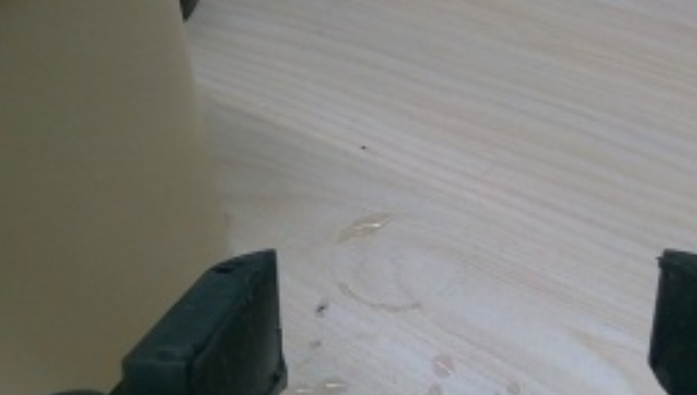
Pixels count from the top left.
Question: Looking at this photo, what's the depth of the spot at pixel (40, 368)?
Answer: About 13.8 cm.

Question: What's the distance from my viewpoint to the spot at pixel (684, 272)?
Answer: About 8.7 cm.

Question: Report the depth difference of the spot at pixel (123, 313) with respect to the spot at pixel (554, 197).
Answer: About -8.5 cm.

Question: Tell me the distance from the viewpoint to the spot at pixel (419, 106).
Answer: About 28.0 cm.

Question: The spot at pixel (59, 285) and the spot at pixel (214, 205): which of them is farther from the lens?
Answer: The spot at pixel (214, 205).

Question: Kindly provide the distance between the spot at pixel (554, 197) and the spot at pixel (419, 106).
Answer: About 7.9 cm.

